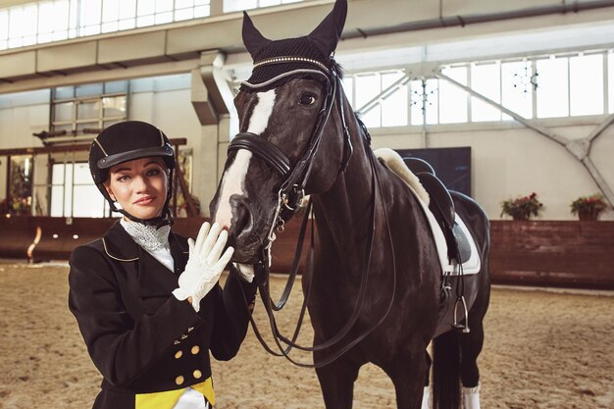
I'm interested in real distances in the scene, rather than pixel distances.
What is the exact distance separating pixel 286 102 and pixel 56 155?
15.9 meters

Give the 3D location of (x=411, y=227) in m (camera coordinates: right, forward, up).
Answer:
(0.39, 1.87, -0.08)

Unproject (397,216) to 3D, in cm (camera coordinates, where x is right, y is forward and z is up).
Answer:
(34, 185, -4)

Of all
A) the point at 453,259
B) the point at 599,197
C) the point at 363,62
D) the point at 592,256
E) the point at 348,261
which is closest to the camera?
the point at 348,261

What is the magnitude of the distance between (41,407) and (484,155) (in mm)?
10198

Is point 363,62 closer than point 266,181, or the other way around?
point 266,181

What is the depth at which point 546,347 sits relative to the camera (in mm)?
4430

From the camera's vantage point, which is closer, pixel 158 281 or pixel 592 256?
pixel 158 281

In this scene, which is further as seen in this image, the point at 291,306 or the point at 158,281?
the point at 291,306

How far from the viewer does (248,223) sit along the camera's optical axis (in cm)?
111

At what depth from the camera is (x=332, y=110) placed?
4.68 ft

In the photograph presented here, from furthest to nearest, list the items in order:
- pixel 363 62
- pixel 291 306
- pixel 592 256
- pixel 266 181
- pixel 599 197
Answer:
pixel 363 62, pixel 599 197, pixel 592 256, pixel 291 306, pixel 266 181

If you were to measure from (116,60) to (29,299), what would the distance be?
28.2 ft

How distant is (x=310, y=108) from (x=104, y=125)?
15364 millimetres

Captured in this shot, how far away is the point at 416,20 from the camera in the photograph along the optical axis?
1006 cm

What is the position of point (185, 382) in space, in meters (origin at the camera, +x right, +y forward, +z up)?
(-0.30, 1.23, -0.44)

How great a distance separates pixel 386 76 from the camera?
1198 centimetres

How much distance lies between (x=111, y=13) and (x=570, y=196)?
12.7 metres

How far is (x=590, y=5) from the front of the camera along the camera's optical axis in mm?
9062

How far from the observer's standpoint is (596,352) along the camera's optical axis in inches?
168

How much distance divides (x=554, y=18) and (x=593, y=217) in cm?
385

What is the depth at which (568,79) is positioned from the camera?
1051 centimetres

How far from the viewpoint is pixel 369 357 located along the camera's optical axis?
1758 millimetres
